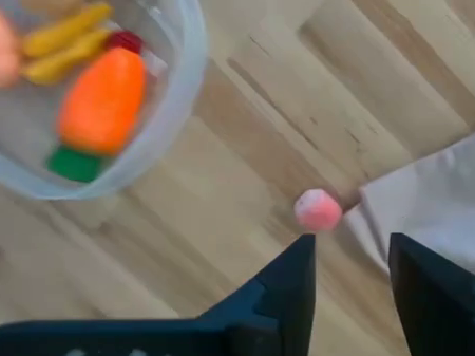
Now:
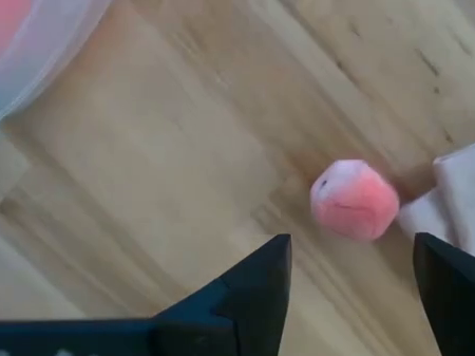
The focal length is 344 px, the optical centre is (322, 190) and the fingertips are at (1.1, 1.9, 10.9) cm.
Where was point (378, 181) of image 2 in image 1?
[330, 200]
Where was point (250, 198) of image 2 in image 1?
[259, 213]
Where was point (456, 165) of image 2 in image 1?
[370, 189]
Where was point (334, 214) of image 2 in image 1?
[307, 219]
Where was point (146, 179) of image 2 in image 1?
[197, 208]
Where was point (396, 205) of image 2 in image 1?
[340, 212]
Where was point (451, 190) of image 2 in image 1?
[368, 203]
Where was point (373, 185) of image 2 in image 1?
[328, 202]
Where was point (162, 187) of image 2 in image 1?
[207, 212]
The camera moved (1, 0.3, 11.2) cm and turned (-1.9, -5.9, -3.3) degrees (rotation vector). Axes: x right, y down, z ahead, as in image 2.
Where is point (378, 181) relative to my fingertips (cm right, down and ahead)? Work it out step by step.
Same point in image 1: (330, 200)
Lens distortion: small, but the parallax is too slight for a reliable depth
Depth ≈ 12.4 cm
Right of the camera = (x - centre x) × depth / focal length = (378 - 322) × 12.4 / 344 = 2.0 cm
Down from the camera = (y - centre y) × depth / focal length = (181 - 190) × 12.4 / 344 = -0.3 cm
From the fingertips = (right, down, depth) - fingertips = (2.0, -0.3, 12.4) - (1.1, 1.9, 10.9) = (0.9, -2.2, 1.5) cm
Between the fingers? no
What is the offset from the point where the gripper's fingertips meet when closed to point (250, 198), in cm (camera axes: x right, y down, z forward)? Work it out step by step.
Same point in image 1: (259, 213)
Lens distortion: small
With the camera's turn undone = (259, 213) rotated by (1.9, 5.9, 3.3) degrees = (294, 199)
Shift in x = 294 - 250 = 44 px
Pixels from centre = 294 - 322 = -28 px
Depth = (focal length × move right - pixels from centre × move ahead) / shift = (344 × 1 - (-28) × 11.2) / 44 = (344 - (-313.6)) / 44 = 657.6 / 44 = 14.9 cm
Right of the camera = (x - centre x) × depth / focal length = (250 - 322) × 14.9 / 344 = -3.1 cm
Down from the camera = (y - centre y) × depth / focal length = (198 - 190) × 14.9 / 344 = 0.3 cm
From the fingertips = (right, down, depth) - fingertips = (-3.1, 0.3, 14.9) - (1.1, 1.9, 10.9) = (-4.2, -1.6, 4.0) cm
Between the fingers? no
